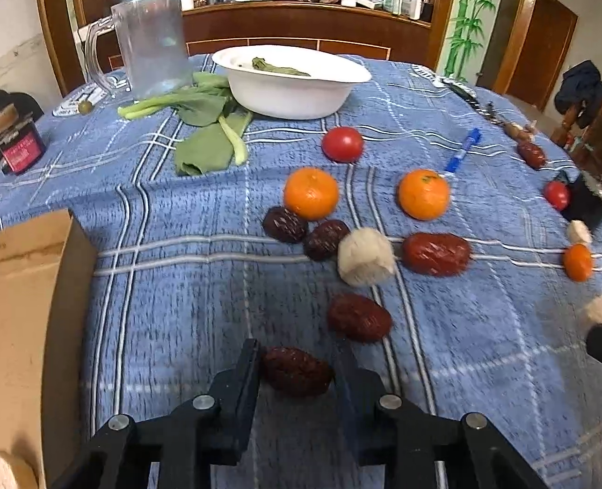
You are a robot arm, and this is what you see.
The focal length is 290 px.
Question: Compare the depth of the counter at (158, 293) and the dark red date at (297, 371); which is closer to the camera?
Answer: The dark red date.

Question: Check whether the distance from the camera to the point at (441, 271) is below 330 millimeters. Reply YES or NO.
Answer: YES.

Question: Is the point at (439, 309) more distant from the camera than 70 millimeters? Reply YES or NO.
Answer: YES.

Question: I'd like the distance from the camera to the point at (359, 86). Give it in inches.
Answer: 12.8 inches.

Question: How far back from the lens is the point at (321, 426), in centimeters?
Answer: 10.6 centimeters.

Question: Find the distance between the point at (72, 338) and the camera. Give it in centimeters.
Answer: 10.8 centimeters.

